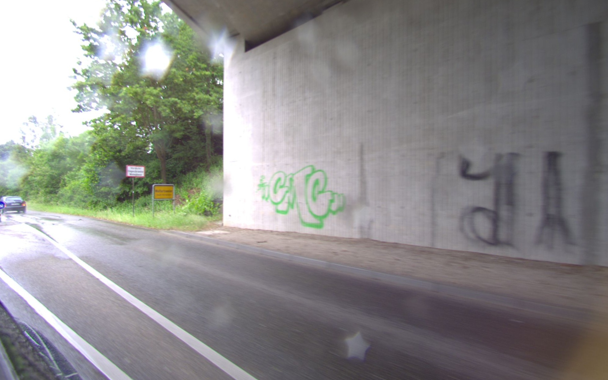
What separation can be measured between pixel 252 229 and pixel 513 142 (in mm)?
8334

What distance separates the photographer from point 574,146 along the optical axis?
555cm

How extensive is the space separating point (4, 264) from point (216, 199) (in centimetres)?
1038

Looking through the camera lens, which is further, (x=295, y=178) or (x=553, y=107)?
(x=295, y=178)

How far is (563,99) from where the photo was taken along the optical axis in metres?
5.64

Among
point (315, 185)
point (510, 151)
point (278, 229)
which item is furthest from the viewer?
point (278, 229)

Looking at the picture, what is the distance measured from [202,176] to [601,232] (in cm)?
2108

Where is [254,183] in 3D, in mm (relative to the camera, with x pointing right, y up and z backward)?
(-1813, 246, -11636)

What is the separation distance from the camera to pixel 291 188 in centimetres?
1031

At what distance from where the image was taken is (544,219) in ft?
19.1

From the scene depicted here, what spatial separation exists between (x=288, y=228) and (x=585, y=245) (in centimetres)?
716

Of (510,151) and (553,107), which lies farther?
(510,151)

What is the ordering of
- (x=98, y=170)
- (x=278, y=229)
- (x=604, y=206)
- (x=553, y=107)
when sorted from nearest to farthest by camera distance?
(x=604, y=206) < (x=553, y=107) < (x=278, y=229) < (x=98, y=170)

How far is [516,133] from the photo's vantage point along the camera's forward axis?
6.12 m

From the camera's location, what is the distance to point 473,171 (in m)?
6.64

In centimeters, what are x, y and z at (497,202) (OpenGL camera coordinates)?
(378, -24, -634)

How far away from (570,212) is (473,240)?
5.45 feet

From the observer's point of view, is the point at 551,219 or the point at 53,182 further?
the point at 53,182

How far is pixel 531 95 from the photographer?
5956 millimetres

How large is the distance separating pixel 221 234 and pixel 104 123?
44.7ft

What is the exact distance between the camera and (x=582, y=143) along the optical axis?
5474 millimetres

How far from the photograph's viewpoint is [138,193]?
76.4 feet

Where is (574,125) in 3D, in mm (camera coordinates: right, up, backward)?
(4607, 1080, -5541)
